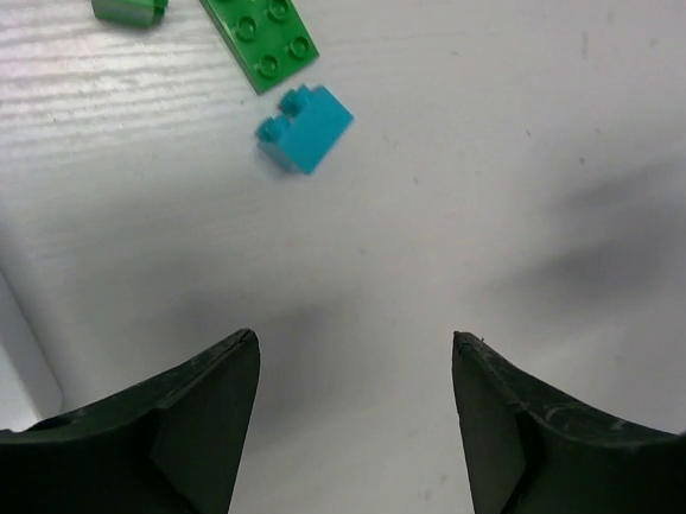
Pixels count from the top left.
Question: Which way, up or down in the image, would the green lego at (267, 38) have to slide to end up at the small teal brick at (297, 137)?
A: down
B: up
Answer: A: down

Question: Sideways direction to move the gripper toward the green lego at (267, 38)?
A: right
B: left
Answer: B: left

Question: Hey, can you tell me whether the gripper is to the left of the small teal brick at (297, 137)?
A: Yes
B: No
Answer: B: No

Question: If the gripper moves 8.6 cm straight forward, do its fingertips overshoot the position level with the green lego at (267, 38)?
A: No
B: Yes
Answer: A: No

